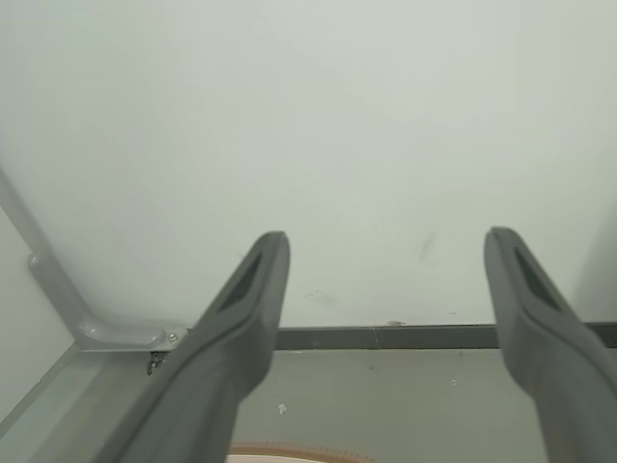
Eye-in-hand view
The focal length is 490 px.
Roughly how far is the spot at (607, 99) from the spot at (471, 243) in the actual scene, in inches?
Close to 9.2 inches.
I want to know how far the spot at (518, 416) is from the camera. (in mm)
Somewhere near 624 millimeters.
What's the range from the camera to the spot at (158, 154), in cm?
Maybe 68.7 centimeters.
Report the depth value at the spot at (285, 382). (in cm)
The depth is 79.2 centimeters.
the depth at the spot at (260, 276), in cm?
About 9.7 centimeters from the camera.
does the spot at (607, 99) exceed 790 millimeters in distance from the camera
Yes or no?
no
